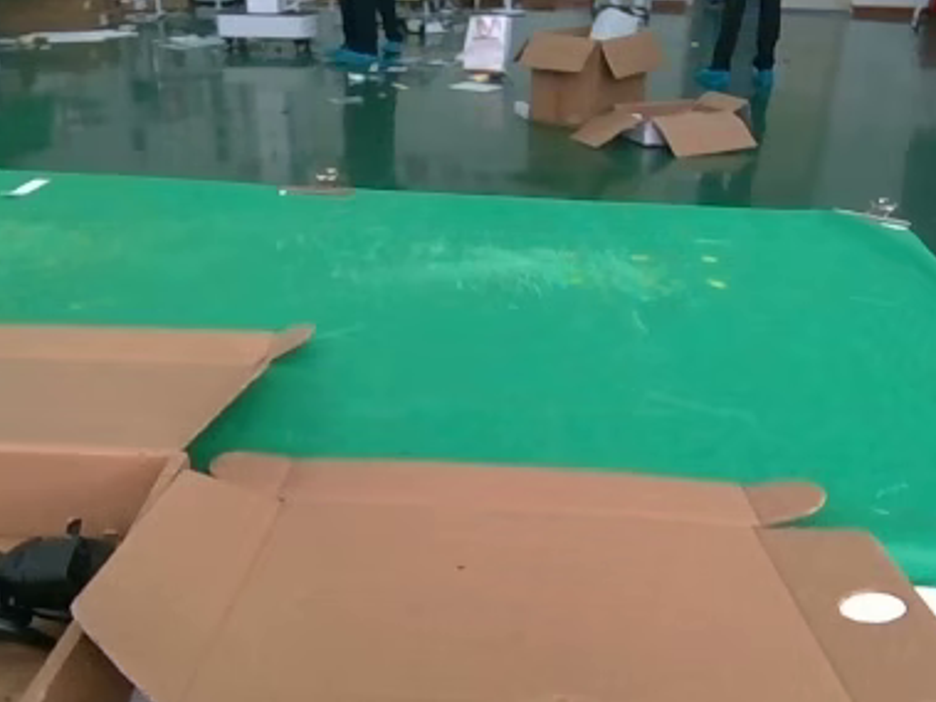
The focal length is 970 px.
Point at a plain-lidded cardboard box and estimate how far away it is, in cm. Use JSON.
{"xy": [586, 75], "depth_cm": 369.1}
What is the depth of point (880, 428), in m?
0.558
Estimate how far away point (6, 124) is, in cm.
399.6
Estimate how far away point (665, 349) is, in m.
0.649
